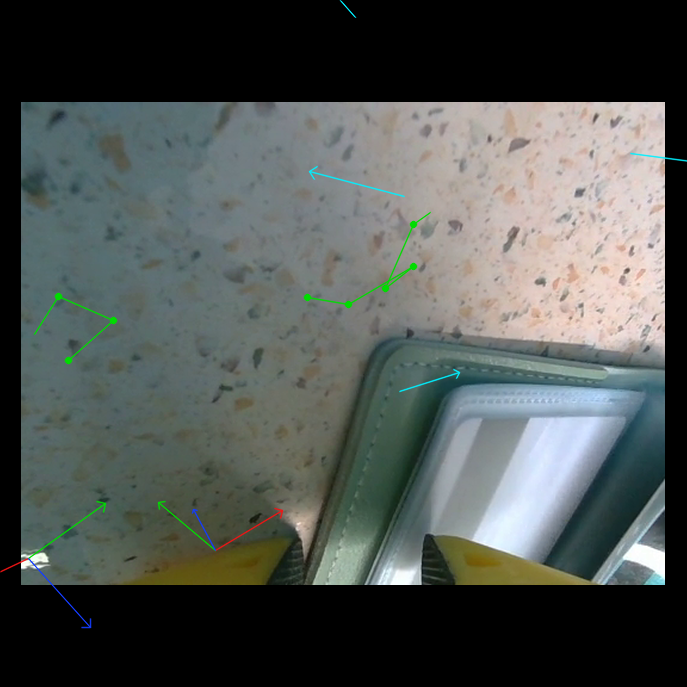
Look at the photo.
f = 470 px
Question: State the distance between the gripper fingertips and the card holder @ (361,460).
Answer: 2.5 centimetres.

